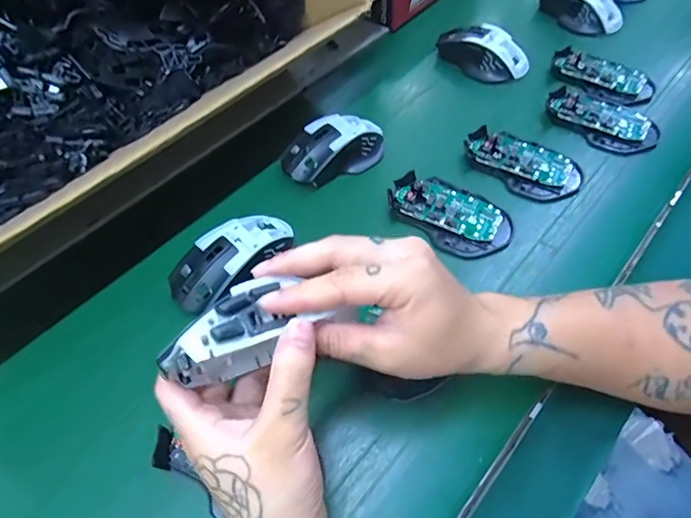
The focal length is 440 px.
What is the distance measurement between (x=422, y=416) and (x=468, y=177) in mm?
248

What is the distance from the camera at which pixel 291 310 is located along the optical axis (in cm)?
23.6

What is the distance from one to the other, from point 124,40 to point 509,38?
43.1cm

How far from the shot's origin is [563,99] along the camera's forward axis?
490 millimetres

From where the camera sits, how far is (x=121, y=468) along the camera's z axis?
1.142ft

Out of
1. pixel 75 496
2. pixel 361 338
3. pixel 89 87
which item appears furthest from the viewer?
pixel 89 87

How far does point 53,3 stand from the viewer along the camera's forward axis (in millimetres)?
382

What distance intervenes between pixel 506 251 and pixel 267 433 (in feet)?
0.901

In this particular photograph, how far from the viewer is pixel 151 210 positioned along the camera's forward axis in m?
0.613

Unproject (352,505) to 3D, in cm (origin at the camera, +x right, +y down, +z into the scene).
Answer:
(0.5, 16.5, 29.4)

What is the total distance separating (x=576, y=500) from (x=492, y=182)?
0.281 metres

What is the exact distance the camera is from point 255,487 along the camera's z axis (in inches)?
8.41

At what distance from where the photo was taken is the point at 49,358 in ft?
1.229

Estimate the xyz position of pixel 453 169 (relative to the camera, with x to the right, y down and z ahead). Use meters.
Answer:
(0.112, -0.094, 0.460)

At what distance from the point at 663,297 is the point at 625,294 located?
0.022m

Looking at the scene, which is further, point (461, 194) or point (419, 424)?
point (461, 194)

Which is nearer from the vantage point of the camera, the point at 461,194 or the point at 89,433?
the point at 89,433

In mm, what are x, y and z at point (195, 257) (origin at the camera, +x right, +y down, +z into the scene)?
(-127, -2, 375)

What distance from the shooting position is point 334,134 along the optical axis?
43.9cm

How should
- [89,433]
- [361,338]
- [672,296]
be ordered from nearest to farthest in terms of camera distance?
1. [361,338]
2. [672,296]
3. [89,433]

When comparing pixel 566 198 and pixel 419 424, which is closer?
pixel 419 424

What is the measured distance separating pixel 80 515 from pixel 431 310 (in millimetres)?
295

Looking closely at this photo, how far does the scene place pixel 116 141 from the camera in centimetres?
39.1
